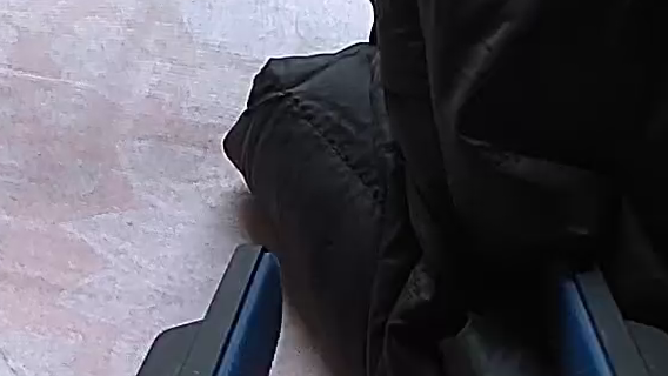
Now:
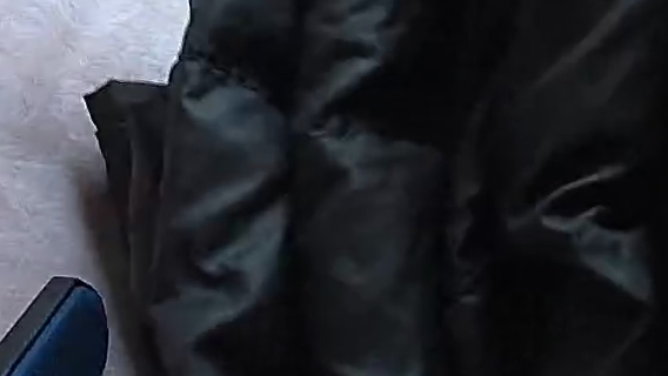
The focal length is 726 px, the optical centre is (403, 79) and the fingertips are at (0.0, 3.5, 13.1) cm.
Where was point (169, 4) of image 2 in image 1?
[194, 55]
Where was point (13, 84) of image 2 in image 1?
[73, 161]
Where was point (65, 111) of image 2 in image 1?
[125, 167]
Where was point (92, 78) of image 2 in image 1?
[138, 133]
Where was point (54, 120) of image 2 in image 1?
[117, 177]
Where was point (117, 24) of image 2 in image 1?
[151, 85]
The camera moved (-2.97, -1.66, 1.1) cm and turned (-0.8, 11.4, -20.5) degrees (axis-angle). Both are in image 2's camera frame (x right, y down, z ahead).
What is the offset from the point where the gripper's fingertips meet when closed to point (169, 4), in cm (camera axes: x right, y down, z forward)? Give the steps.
Match in image 1: (194, 55)
Lens distortion: small
With the camera's turn undone = (194, 55) rotated by (0.8, -11.4, 20.5) degrees = (55, -62)
Parallax in x = 55 − 169 = -114 px
Pixels from centre = 55 − 403 = -348 px
Depth = (focal length × move right − pixels from centre × move ahead) / parallax = (726 × (-2.97) − (-348) × 1.1) / (-114) = (-2156.22 − (-382.8)) / (-114) = -1773.42 / (-114) = 15.6 cm
Right of the camera ≈ -5.2 cm
Down from the camera ≈ -1.7 cm
From the fingertips = (right, down, depth) − fingertips = (-5.2, -1.7, 15.6) − (0.0, 3.5, 13.1) = (-5.2, -5.2, 2.5) cm
Is that point where the fingertips would close? no
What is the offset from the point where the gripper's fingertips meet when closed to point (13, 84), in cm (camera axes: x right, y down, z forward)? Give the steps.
Match in image 1: (73, 161)
Lens distortion: significant, but it mostly cancels in the depth
With the camera's turn undone = (73, 161) rotated by (0.8, -11.4, 20.5) degrees = (-126, -3)
Parallax in x = -126 − 13 = -139 px
Pixels from centre = -126 − 403 = -529 px
Depth = (focal length × move right − pixels from centre × move ahead) / parallax = (726 × (-2.97) − (-529) × 1.1) / (-139) = (-2156.22 − (-581.9)) / (-139) = -1574.32 / (-139) = 11.3 cm
Right of the camera ≈ -6.7 cm
Down from the camera ≈ 0.1 cm
From the fingertips = (right, down, depth) − fingertips = (-6.7, 0.1, 11.3) − (0.0, 3.5, 13.1) = (-6.7, -3.4, -1.8) cm
Is that point where the fingertips would close? no
